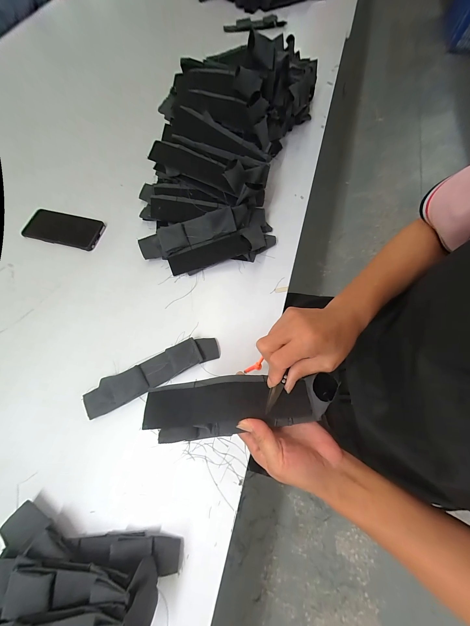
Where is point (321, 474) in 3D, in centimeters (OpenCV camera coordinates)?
(8.0, 15.0, 21.1)

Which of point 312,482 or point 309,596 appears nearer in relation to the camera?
point 312,482

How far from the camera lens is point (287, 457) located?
0.680 feet

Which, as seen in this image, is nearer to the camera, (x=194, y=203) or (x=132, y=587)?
(x=132, y=587)

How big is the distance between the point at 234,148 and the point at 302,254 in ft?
3.207

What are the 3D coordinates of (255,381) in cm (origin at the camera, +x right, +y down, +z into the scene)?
(2.2, 7.5, 24.8)

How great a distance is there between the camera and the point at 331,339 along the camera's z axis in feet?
0.730

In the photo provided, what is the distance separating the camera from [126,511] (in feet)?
1.060

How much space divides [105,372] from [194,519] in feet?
0.854

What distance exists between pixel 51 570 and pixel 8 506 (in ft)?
0.405

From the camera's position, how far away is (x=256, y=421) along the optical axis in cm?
22.5

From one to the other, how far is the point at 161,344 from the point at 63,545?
0.930ft

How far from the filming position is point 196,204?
1.479ft

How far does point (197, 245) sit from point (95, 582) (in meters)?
0.488

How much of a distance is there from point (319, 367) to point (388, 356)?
8.5 cm

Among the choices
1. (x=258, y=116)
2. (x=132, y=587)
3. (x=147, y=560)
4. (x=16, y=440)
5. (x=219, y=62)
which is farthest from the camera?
(x=219, y=62)

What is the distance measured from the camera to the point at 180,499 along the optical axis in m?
0.326

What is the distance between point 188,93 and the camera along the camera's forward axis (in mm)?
495

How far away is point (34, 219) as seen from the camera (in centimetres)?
52.9

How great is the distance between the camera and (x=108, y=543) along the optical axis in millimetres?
302

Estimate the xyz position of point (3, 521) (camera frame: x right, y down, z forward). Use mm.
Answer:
(-320, 289, 313)

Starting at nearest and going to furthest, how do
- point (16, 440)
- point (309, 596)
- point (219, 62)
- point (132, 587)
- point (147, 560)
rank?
point (132, 587)
point (147, 560)
point (16, 440)
point (219, 62)
point (309, 596)

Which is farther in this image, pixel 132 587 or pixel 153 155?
pixel 153 155
